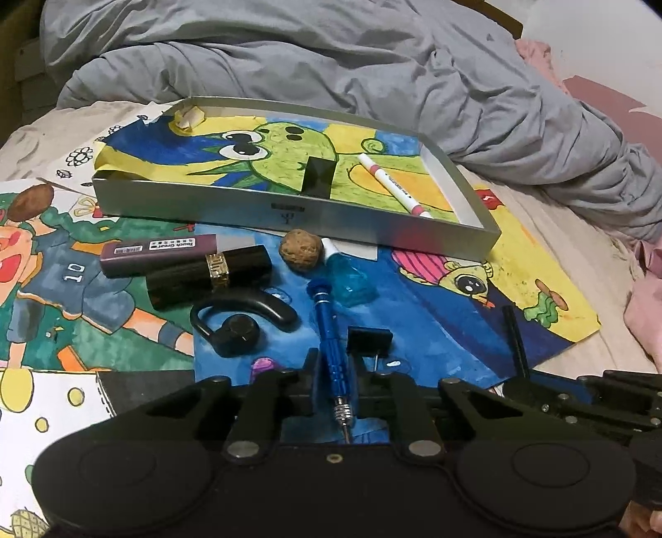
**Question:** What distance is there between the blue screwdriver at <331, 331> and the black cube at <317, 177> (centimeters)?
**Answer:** 16.2 centimeters

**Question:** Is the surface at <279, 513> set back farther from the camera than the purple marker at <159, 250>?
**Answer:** no

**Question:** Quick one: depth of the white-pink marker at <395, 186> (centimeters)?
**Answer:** 30.3 centimeters

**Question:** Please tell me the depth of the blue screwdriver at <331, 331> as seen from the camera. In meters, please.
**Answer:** 0.163 meters

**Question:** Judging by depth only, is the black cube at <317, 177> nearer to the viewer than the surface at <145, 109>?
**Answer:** yes

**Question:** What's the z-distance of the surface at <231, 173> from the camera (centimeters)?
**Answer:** 27.7 centimeters

